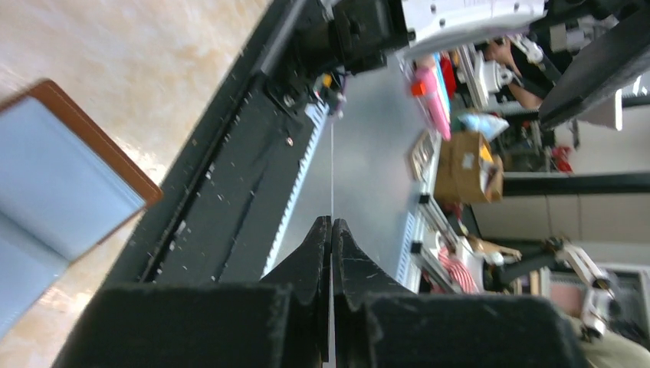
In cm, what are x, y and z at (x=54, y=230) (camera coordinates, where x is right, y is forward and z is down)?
(-18.4, 21.7, 3.1)

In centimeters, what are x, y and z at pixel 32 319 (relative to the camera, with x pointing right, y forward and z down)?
(-19.9, 22.0, 9.0)

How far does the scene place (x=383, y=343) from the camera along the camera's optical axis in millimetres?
30

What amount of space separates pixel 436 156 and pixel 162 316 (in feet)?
3.03

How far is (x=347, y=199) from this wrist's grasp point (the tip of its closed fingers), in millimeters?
395

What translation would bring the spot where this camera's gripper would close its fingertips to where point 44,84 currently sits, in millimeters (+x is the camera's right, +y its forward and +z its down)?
(-175, 52, -80)

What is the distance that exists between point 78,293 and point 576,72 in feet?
1.04

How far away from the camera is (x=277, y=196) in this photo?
1.337 ft

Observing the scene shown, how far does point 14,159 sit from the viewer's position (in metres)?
0.20

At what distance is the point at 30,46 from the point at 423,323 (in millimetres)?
309

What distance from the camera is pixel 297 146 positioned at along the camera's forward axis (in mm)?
443

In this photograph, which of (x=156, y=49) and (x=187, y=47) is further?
(x=187, y=47)

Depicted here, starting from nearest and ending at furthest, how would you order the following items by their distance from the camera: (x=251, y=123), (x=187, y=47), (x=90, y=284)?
(x=90, y=284)
(x=187, y=47)
(x=251, y=123)

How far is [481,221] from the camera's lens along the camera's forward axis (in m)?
4.06

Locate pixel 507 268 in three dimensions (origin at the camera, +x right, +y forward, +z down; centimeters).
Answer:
(54.5, 101.5, 26.1)

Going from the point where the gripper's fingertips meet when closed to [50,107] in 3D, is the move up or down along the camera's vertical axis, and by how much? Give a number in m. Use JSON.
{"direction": "up", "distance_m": 0.067}

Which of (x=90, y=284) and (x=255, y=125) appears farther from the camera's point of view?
(x=255, y=125)

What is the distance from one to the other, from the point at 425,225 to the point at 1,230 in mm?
774

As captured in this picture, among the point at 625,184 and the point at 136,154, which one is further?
the point at 625,184

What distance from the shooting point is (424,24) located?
36.7 centimetres

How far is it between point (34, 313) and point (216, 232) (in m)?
0.15

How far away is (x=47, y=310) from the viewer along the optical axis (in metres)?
0.23

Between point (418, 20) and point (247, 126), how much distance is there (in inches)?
8.83

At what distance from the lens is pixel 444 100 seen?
89.0cm

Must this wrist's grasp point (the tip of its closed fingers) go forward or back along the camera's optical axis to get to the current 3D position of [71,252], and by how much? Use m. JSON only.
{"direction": "forward", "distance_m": 0.077}

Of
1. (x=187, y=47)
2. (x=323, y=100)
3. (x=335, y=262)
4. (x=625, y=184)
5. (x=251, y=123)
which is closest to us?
(x=335, y=262)

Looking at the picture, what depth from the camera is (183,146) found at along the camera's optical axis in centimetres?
31.8
